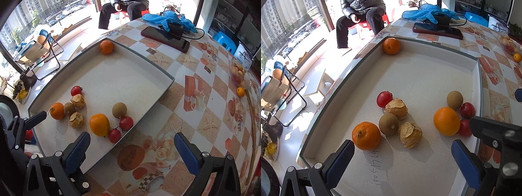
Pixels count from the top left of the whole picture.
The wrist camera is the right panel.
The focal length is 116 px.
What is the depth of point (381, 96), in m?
0.16
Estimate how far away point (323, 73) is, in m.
0.79
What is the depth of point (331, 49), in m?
1.32
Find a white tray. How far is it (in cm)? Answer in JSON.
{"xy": [478, 84], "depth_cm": 15.4}
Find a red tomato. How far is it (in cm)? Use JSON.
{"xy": [384, 99], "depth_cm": 15.7}
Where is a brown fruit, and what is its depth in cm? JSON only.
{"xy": [388, 124], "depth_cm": 13.5}
